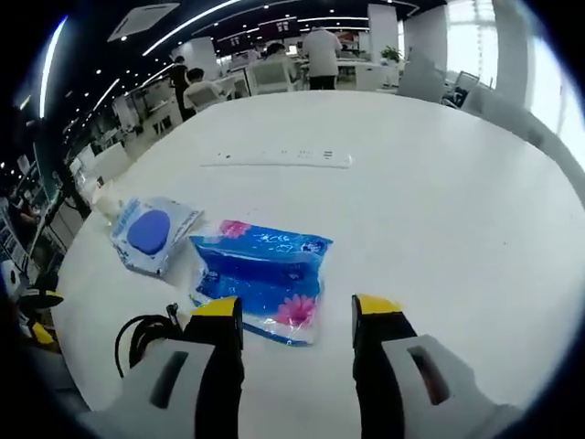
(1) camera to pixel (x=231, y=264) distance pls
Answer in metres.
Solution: 0.163 m
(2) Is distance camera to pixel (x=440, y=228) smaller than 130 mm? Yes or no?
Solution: no
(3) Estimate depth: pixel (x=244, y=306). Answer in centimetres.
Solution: 15.8 cm
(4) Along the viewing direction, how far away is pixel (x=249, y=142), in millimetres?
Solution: 398 mm
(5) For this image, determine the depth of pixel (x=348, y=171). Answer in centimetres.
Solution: 27.6 cm
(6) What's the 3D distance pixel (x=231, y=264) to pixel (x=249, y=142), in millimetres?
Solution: 317 mm
